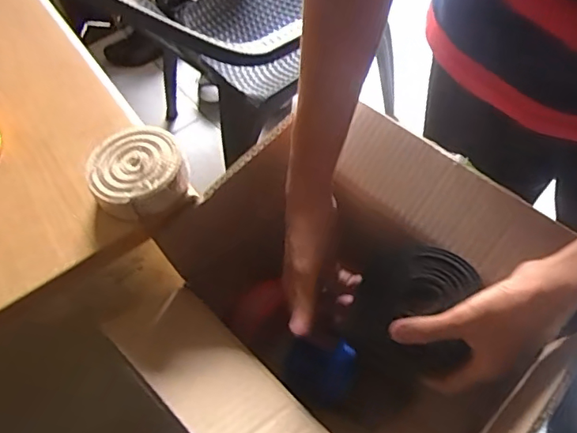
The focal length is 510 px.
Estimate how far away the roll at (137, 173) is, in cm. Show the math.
Edge pixels: (86, 174), (189, 174)
True size ≈ 8.7 cm
Size in the image = 189 - 86 = 103 px
Distance from the camera = focal length · true size / size in the image = 510 · 8.7 / 103 = 43.1 cm
